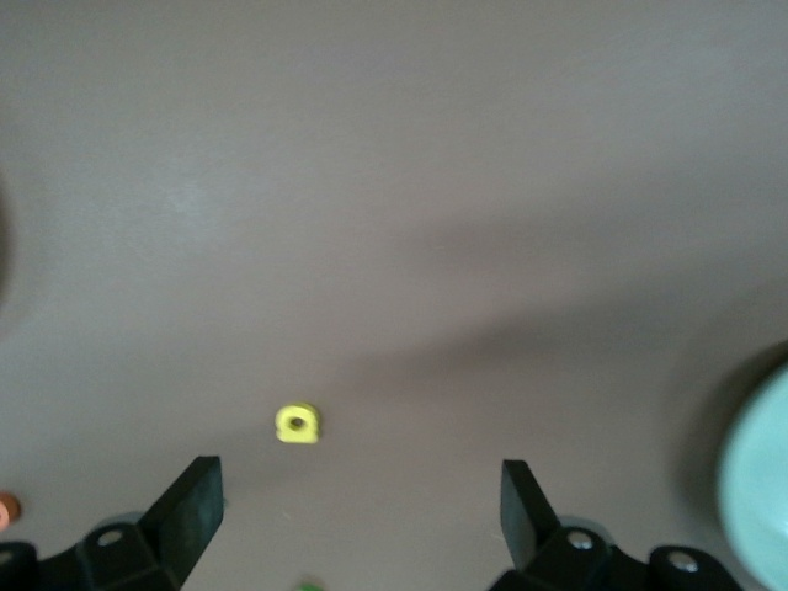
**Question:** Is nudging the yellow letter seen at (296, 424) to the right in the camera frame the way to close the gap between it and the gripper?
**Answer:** Yes

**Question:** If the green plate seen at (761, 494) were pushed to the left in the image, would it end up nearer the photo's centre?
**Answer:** Yes

